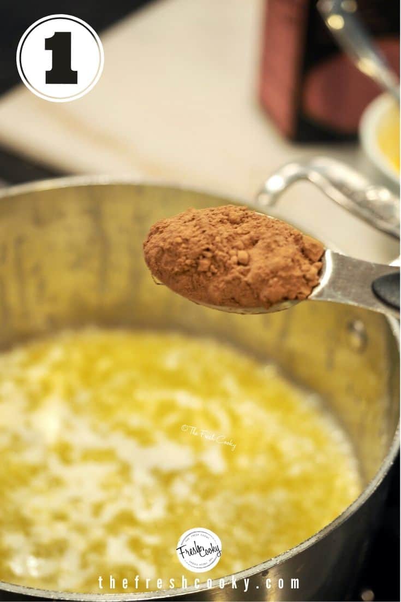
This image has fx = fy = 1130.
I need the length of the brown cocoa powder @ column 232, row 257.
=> It measures roughly 5.3 cm.
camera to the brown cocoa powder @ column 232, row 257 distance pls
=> Roughly 33.6 cm from the viewpoint.
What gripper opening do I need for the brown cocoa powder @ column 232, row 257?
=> About 3.0 cm across.
